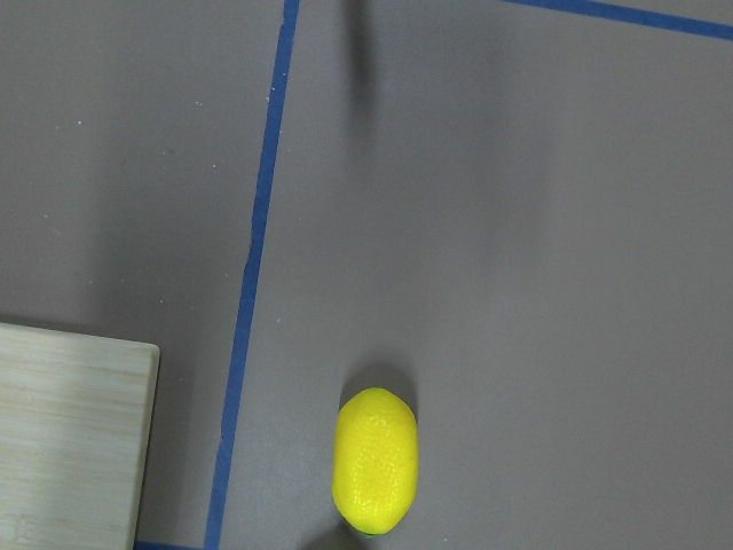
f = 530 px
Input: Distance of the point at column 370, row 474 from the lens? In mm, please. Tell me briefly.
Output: The point at column 370, row 474 lies at roughly 306 mm from the camera.
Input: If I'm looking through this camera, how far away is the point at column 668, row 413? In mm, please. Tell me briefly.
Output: The camera is separated from the point at column 668, row 413 by 355 mm.
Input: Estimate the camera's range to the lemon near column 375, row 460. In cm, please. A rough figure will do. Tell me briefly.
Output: Looking through the camera, the lemon near column 375, row 460 is about 31 cm away.
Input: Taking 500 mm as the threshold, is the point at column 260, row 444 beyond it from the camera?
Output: no
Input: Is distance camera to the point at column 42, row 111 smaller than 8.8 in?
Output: no
